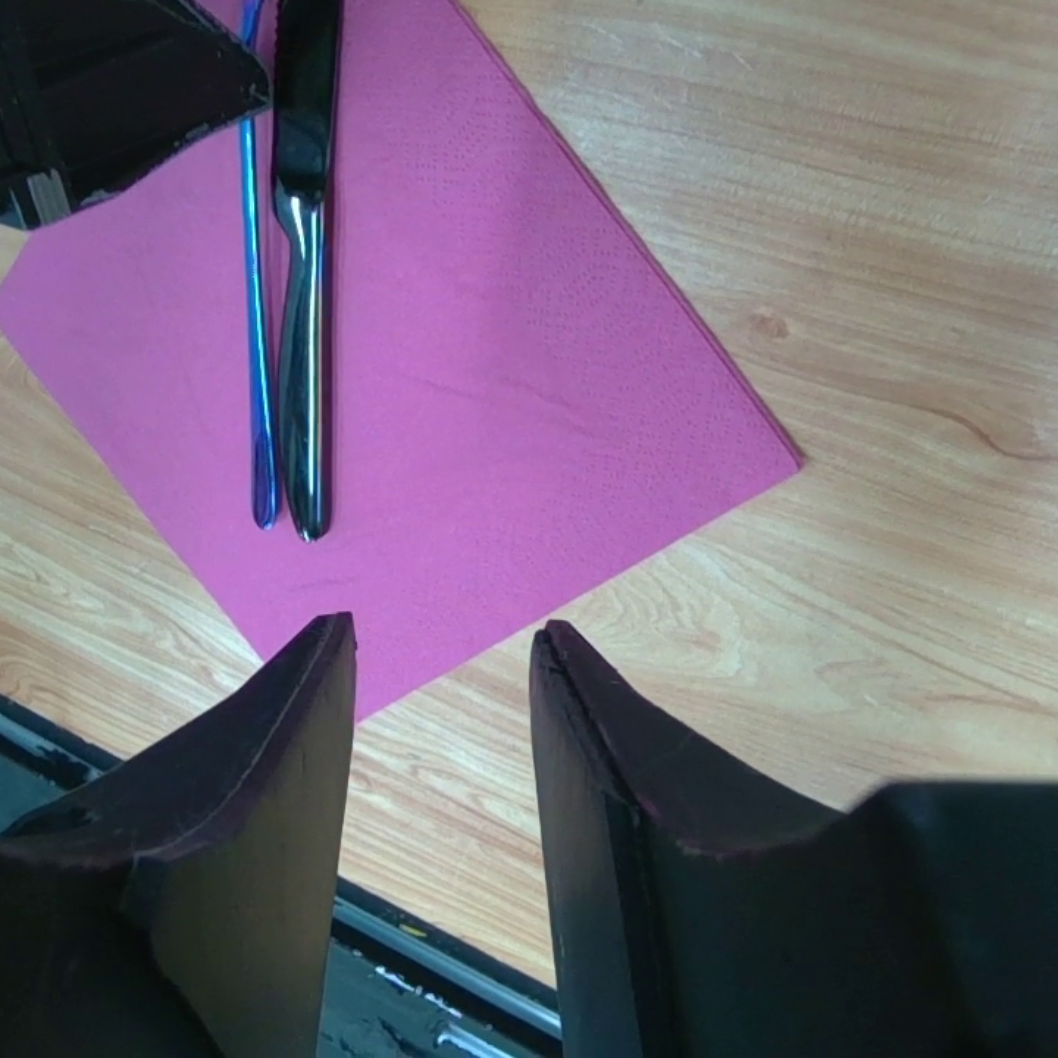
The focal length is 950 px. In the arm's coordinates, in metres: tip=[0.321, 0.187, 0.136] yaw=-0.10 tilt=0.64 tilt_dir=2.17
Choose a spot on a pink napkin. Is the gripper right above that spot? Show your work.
Pink napkin: pixel (553, 423)
Where the gripper would land: (640, 424)
Offset right in the picture: about -0.024 m
Offset up in the picture: about -0.002 m
Picture right, in the arm's axes = (cos(yaw), sin(yaw)) = (cos(-0.10), sin(-0.10)) = (0.995, -0.100)
Picture up, in the arm's axes = (-sin(yaw), cos(yaw)) = (0.100, 0.995)
Move = offset right * picture right + offset up * picture up = -0.024 * (0.995, -0.100) + (-0.002) * (0.100, 0.995) = (-0.024, 0.000) m
New position = tip + move = (0.321, 0.187) + (-0.024, 0.000) = (0.297, 0.187) m
Length of the move = sqrt((-0.024)^2 + 0.000^2) = 0.024 m
Lined up (within 0.02 m)? 0.024 >= 0.02, so no
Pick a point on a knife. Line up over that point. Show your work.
Knife: pixel (306, 384)
Where the gripper would land: (640, 424)
Offset right in the picture: about -0.101 m
Offset up in the picture: about 0.002 m
Picture right, in the arm's axes = (cos(yaw), sin(yaw)) = (cos(-0.10), sin(-0.10)) = (0.995, -0.100)
Picture up, in the arm's axes = (-sin(yaw), cos(yaw)) = (0.100, 0.995)
Move = offset right * picture right + offset up * picture up = -0.101 * (0.995, -0.100) + 0.002 * (0.100, 0.995) = (-0.100, 0.012) m
New position = tip + move = (0.321, 0.187) + (-0.100, 0.012) = (0.221, 0.199) m
Length of the move = sqrt((-0.100)^2 + 0.012^2) = 0.101 m
Lined up before the move (within 0.02 m)? 0.101 >= 0.02, so no
